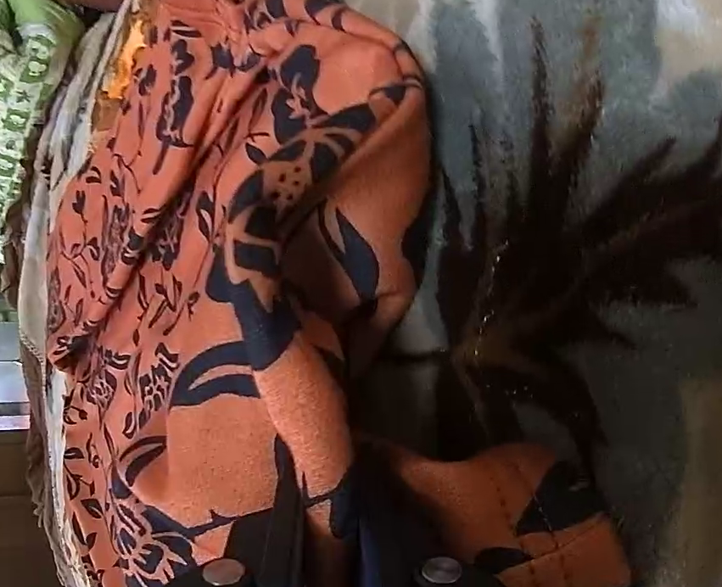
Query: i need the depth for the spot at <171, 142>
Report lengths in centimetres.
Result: 24.9 centimetres.
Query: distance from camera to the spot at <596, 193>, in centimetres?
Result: 9.9 centimetres.
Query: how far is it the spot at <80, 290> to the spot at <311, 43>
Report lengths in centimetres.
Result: 33.9 centimetres.
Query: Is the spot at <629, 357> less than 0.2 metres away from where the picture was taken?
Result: Yep.
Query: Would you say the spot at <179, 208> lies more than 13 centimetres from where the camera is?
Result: Yep.
